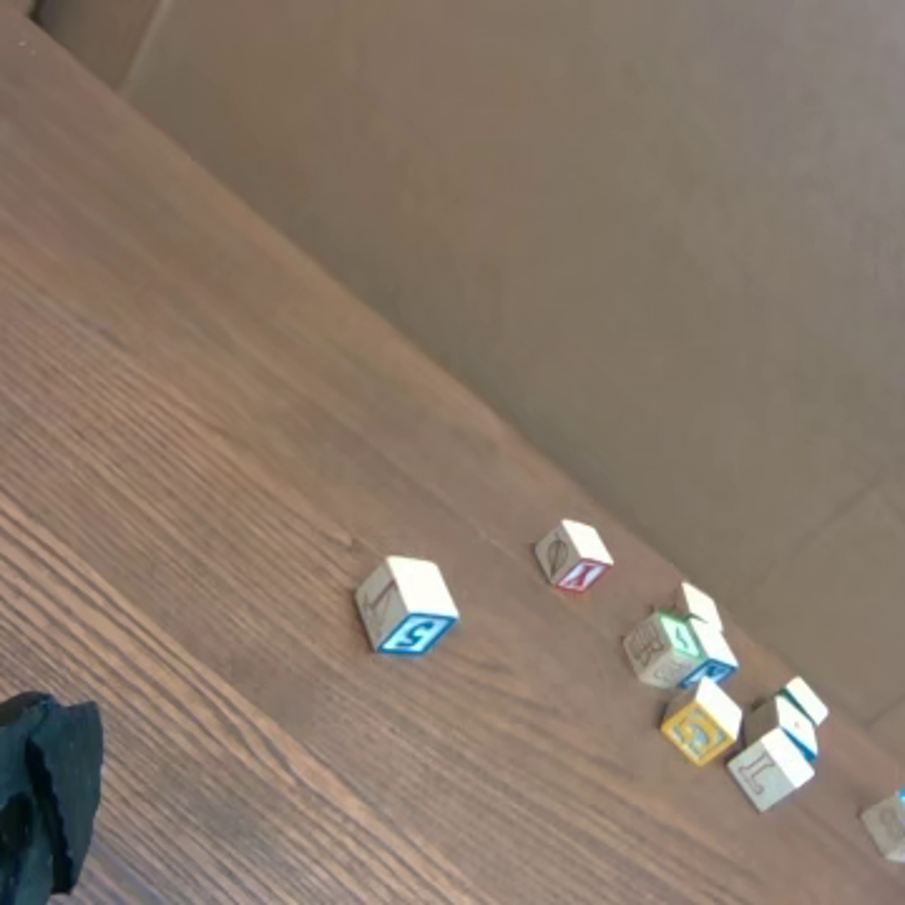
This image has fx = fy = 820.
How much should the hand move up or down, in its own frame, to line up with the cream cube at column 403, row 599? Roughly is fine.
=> 0.14 m down
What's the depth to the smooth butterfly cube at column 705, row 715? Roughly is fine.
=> ~0.44 m
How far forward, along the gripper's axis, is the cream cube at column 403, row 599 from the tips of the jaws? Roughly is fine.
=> ~0.21 m
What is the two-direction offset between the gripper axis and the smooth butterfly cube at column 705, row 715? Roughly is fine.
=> 0.12 m to the right / 0.25 m down
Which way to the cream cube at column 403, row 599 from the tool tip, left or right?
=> Left
